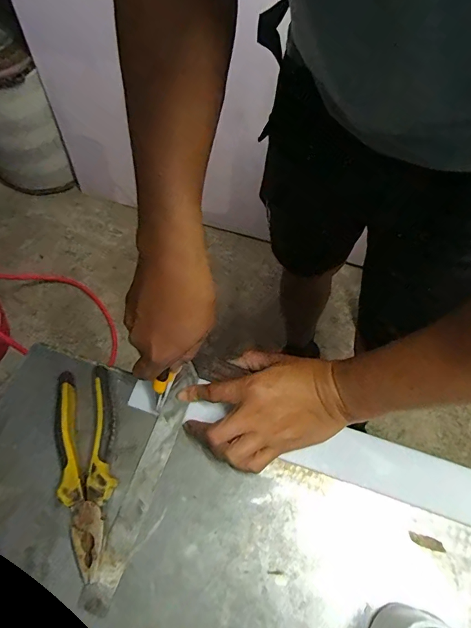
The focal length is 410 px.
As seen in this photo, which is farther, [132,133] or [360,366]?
[360,366]

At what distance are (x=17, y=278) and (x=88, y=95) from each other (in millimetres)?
657

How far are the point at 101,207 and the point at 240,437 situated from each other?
54.02 inches

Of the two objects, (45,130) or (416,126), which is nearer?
(416,126)

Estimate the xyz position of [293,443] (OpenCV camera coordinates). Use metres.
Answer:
(0.056, 0.125, 0.395)

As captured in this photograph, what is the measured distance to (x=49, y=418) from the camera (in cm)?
43.4

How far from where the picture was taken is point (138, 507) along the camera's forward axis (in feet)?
1.283

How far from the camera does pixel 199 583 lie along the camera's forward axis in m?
0.366

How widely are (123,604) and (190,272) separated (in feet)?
0.976

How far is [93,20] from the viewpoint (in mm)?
1267

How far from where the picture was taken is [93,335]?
131.0 centimetres

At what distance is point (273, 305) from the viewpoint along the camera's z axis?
1356mm

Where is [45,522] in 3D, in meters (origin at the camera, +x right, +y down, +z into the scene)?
(-0.183, 0.201, 0.393)

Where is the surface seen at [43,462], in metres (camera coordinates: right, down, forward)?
(-0.197, 0.153, 0.418)

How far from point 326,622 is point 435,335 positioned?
265mm

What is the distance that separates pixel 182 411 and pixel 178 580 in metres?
0.151

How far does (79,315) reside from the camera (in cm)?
134.0

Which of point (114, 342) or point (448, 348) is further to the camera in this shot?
point (114, 342)

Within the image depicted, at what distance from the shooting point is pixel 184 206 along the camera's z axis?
32.2 centimetres

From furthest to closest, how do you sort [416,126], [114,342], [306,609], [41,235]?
[41,235] → [114,342] → [306,609] → [416,126]

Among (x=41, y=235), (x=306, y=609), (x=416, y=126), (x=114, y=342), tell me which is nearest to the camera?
(x=416, y=126)

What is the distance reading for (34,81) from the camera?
4.020 feet

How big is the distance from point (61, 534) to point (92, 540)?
0.140 ft
